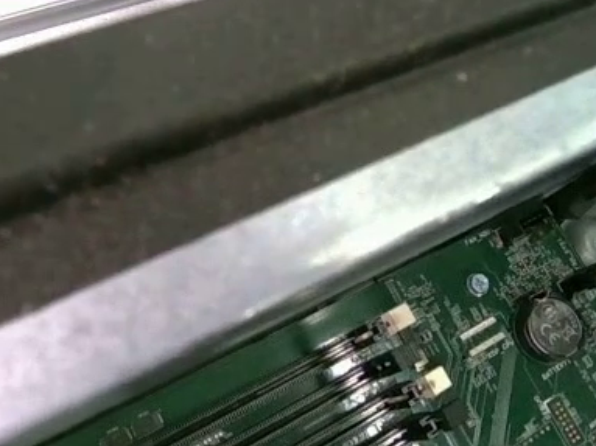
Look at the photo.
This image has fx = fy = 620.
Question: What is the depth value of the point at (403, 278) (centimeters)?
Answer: 20.1 cm.

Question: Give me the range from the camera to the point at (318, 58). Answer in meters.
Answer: I'd say 0.037 m.

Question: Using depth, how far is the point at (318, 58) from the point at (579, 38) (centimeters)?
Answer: Around 2.1 cm, point to point.

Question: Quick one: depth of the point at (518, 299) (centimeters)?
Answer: Looks like 20.9 cm.

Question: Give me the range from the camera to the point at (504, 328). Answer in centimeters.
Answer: 20.4 cm, roughly.

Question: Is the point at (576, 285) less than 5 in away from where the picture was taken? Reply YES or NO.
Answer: NO

